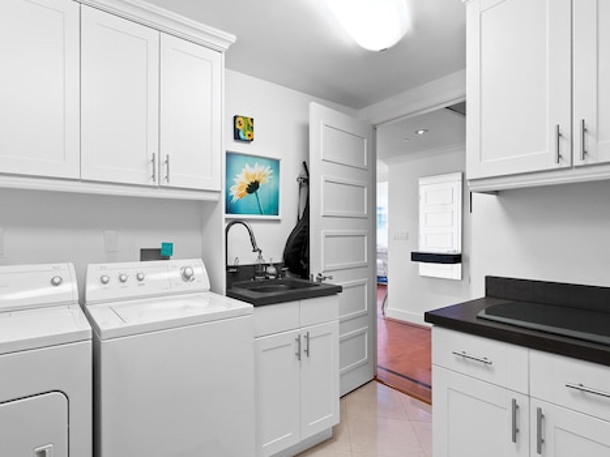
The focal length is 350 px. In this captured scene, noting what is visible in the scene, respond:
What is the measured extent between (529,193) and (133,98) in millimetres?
2065

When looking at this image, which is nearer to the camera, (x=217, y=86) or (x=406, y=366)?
(x=217, y=86)

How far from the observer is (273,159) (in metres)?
2.70

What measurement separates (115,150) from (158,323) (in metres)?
0.86

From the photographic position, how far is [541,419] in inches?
51.2

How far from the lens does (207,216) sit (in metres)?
2.14

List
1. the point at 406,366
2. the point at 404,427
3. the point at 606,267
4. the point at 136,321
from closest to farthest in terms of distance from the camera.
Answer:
the point at 136,321 < the point at 606,267 < the point at 404,427 < the point at 406,366

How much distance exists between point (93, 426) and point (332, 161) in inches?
89.9

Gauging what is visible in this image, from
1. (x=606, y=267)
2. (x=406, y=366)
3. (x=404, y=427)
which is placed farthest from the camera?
(x=406, y=366)

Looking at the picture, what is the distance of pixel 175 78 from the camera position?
1.77 meters

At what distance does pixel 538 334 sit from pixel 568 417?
0.26 m

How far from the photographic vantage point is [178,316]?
1.43 metres

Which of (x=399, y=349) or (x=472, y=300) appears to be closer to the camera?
(x=472, y=300)

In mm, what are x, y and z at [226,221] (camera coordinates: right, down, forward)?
(-569, -53, 2404)

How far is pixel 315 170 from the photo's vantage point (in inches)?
105

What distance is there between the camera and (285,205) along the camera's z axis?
279 centimetres

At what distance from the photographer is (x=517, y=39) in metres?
1.61

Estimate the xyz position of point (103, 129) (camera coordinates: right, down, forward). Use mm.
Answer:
(-964, -471, 1543)

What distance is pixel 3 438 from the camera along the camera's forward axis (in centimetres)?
99

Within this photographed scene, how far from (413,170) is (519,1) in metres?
3.76

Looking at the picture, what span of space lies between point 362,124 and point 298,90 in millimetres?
649

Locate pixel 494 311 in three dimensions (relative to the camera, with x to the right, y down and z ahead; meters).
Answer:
(0.79, 0.35, 1.59)
